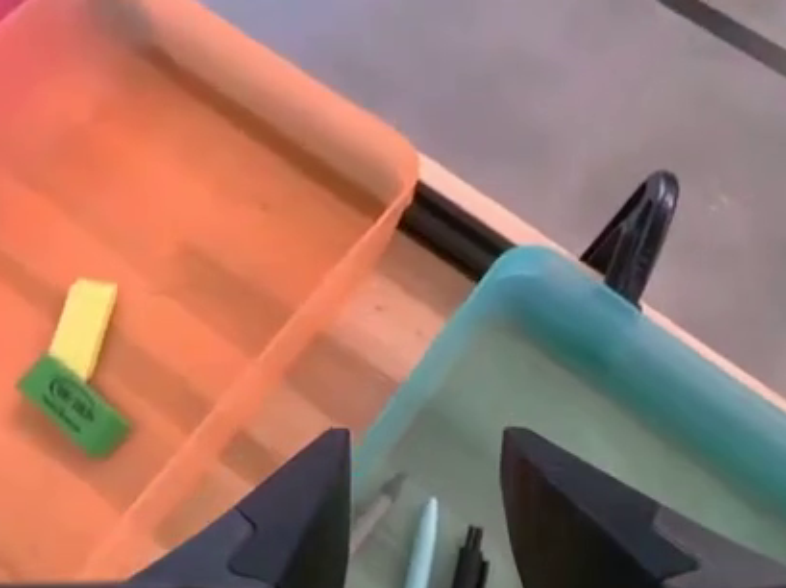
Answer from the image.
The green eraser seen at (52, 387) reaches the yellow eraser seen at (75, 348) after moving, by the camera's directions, 0.4 cm right, 1.7 cm up and 1.2 cm forward.
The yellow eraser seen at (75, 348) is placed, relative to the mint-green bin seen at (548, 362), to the left in this shot.
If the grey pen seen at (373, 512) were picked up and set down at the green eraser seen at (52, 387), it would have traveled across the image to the left.
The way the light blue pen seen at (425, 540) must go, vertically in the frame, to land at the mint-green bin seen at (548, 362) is up.
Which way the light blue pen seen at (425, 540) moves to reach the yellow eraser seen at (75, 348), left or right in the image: left.
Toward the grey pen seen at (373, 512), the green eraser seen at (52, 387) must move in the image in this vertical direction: down.
